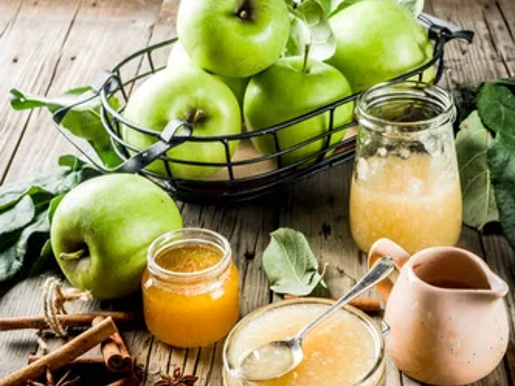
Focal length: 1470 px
**How far off is the wire basket at (x=238, y=148) from whoever took this picture (cm)? Just the number.**
110.2

**How far off is the wire basket at (x=238, y=148) from the spoon in jam at (x=292, y=348) (cm)? Just the number.**
28.2

**For this image, determine the depth of the spoon in jam at (x=292, y=348). (Unit: cm) Just the number.**
84.2

